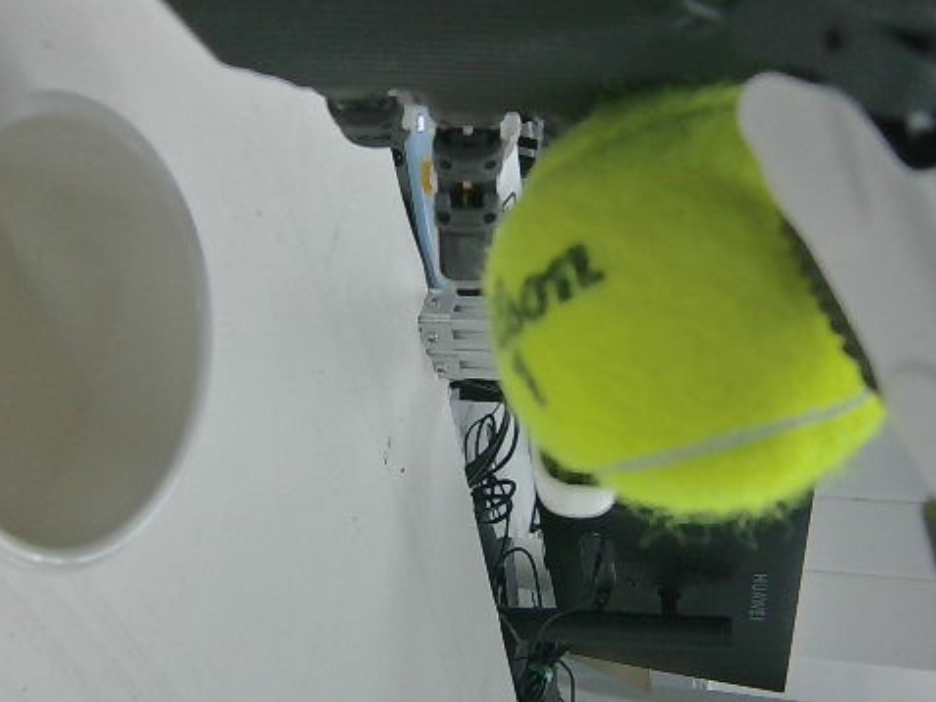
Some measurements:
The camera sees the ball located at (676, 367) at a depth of 4.3 inches.
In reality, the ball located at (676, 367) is 1.7 inches wide.
